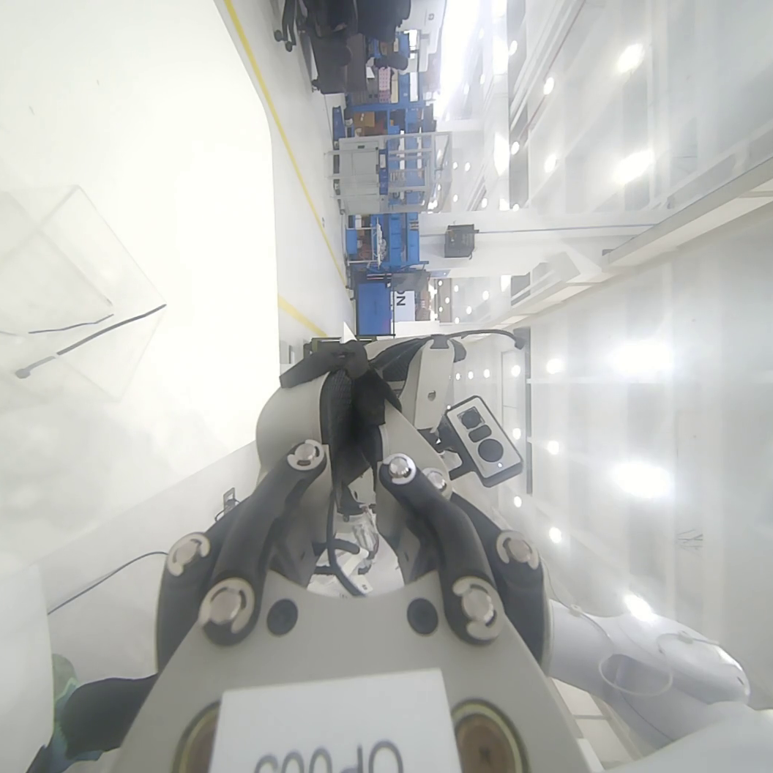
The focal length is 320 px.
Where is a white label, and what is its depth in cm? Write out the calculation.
Pixel: (390, 723)
Edge pixels: (219, 721), (451, 721)
Span in pixels = 451 − 219 = 232 px
Real span ≈ 3.4 cm
Depth = focal length × real span / span in pixels = 320 × 3.4 / 232 = 4.7 cm
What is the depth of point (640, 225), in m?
4.32
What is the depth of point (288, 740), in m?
0.05
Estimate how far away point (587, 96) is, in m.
4.44
